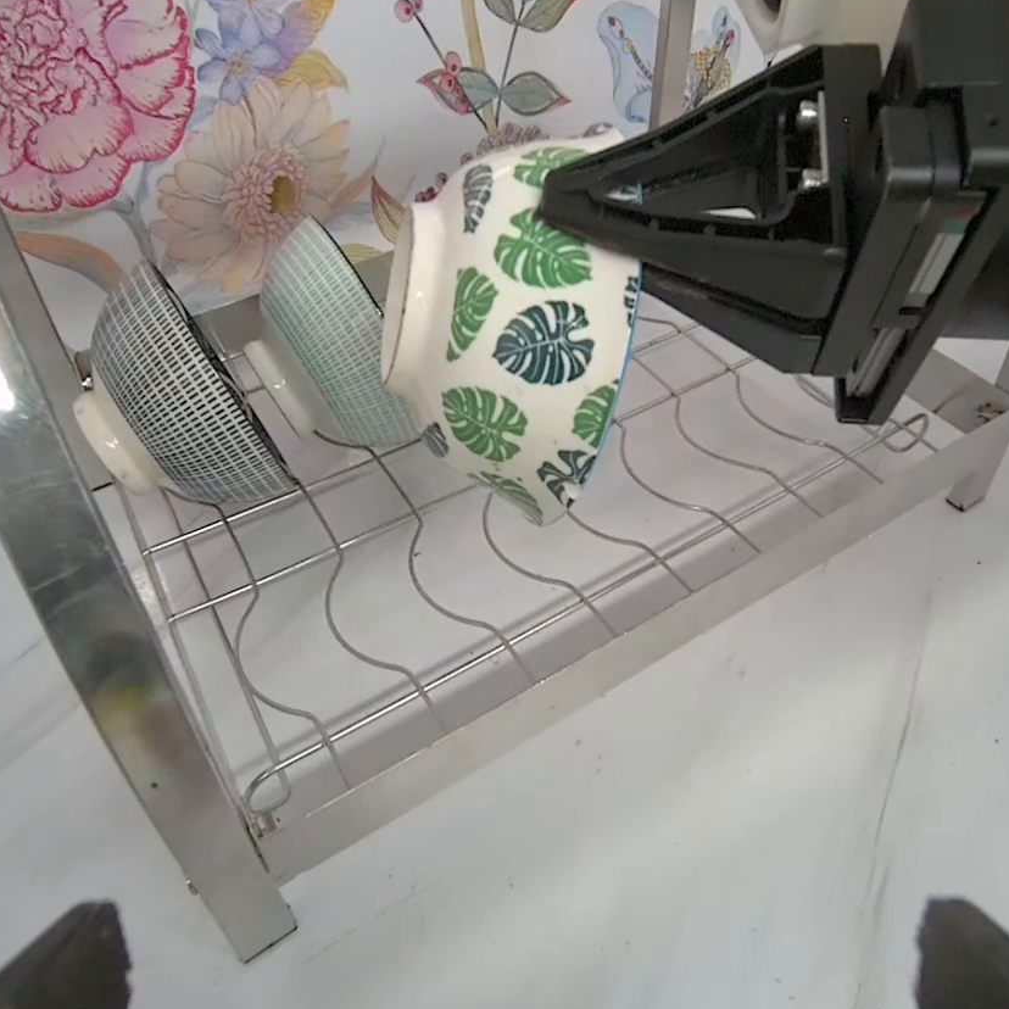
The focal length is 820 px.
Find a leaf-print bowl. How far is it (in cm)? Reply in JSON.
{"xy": [506, 330], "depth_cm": 22.1}
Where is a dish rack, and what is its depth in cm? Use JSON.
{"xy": [384, 624], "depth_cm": 38.3}
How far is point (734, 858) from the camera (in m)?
0.306
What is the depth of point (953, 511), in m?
0.428
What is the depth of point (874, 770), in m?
0.330
